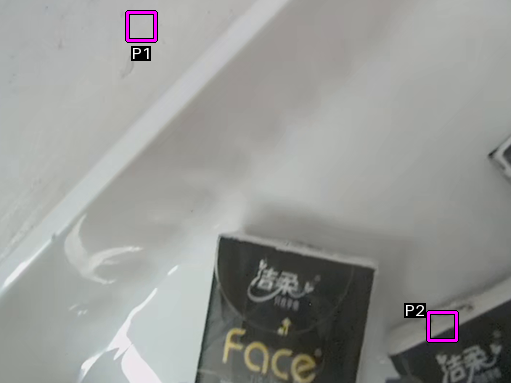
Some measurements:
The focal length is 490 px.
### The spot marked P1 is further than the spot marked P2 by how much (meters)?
0.037 m, approximately.

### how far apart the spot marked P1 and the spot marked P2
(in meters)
Approximately 0.133 m.

